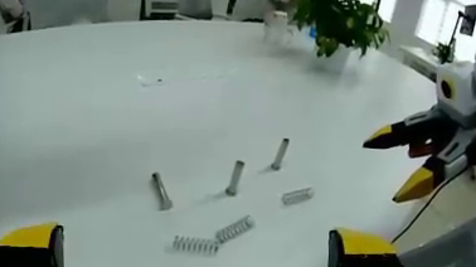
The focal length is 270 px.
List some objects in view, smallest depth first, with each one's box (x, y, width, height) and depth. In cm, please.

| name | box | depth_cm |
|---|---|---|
| metal spring | [173, 236, 47, 20] | 28.9 |
| metal spring | [215, 215, 39, 28] | 32.2 |
| metal spring | [282, 188, 32, 17] | 37.0 |

